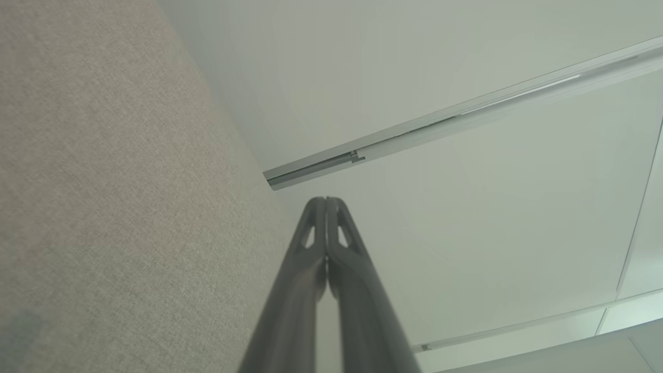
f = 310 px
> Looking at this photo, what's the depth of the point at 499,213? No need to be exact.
0.90m
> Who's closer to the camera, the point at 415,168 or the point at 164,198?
the point at 164,198
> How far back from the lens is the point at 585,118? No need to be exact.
0.72m
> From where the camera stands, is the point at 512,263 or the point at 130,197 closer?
the point at 130,197
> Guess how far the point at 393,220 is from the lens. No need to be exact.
0.92m
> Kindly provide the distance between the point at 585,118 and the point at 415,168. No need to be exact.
0.40m
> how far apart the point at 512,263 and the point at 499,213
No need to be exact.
0.25m
